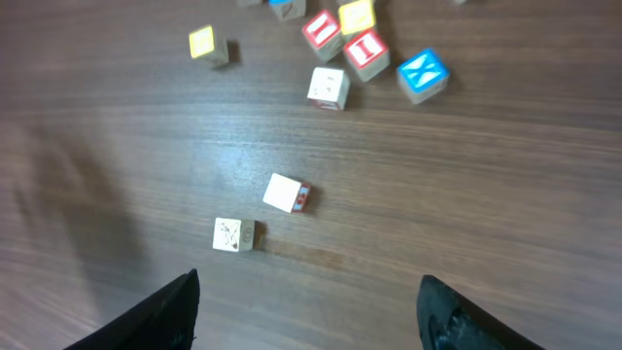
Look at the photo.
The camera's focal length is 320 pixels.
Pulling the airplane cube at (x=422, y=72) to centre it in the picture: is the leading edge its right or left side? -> left
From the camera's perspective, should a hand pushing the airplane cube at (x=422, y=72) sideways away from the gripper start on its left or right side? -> left
